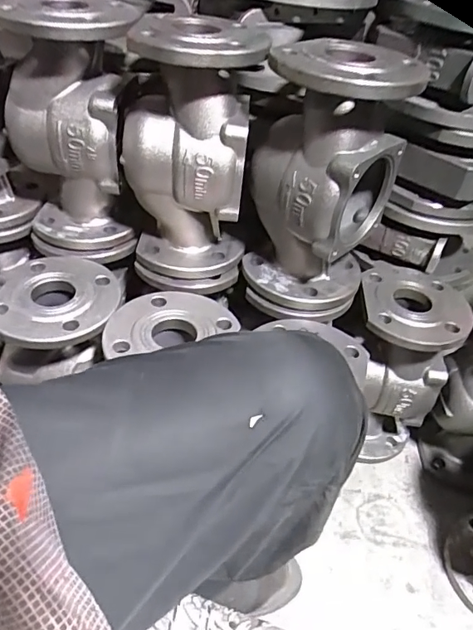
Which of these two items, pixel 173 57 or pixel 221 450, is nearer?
pixel 221 450

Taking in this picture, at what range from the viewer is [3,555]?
0.203 meters

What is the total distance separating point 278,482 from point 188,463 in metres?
0.052

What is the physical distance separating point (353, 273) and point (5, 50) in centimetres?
52.9

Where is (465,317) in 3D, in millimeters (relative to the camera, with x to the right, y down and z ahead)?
(289, 4, 613)

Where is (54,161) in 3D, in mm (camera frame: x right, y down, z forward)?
(-223, -188, 596)

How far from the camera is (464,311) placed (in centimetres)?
61.5

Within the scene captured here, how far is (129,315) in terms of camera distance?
57.9 cm

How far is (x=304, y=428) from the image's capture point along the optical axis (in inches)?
10.91

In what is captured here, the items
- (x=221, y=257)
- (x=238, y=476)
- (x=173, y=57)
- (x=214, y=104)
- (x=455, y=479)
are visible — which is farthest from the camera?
(x=455, y=479)

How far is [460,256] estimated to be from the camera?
0.766 meters

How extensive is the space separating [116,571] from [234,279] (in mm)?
444

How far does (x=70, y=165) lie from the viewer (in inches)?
23.45

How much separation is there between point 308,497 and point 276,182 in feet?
1.194

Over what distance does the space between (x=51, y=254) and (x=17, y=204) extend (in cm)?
9.6

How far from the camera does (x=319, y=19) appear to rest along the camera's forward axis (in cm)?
58.1

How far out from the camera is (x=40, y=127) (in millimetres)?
566

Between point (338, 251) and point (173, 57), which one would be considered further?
point (338, 251)

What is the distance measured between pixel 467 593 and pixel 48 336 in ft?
2.019

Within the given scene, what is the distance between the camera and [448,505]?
2.341 ft

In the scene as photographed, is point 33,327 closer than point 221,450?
No

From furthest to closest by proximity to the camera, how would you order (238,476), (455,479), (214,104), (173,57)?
1. (455,479)
2. (214,104)
3. (173,57)
4. (238,476)

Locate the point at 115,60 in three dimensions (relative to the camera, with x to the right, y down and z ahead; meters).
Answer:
(-0.156, -0.330, 0.629)
